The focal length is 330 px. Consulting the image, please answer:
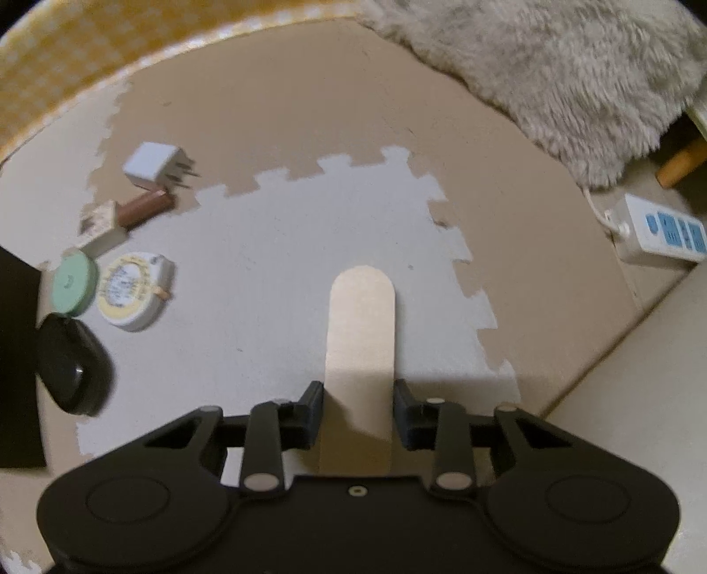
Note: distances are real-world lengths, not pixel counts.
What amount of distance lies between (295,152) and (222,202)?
0.218 ft

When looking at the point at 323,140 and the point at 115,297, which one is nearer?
the point at 115,297

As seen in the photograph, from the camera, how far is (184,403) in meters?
0.168

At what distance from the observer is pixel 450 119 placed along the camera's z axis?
243 millimetres

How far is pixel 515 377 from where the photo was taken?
0.586 ft

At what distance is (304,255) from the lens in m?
0.198

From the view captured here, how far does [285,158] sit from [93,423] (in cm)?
23.8

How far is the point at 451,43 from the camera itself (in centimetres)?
22.2

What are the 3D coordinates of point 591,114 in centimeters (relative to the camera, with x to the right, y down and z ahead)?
(18.5, -15.4, 18.1)

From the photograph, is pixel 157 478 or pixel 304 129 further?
pixel 304 129

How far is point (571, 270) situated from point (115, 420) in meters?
0.332

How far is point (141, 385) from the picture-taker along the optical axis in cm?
17.0

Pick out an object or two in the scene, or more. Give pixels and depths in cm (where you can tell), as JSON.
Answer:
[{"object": "flat wooden stick", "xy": [359, 336]}, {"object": "white floor mat", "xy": [264, 274], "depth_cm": 19.4}]

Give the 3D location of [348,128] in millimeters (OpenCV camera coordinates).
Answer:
(-10, -142, 235)

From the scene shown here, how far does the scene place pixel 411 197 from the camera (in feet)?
0.704

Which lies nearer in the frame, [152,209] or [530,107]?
[152,209]

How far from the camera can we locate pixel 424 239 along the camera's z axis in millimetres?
204

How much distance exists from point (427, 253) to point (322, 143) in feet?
0.390
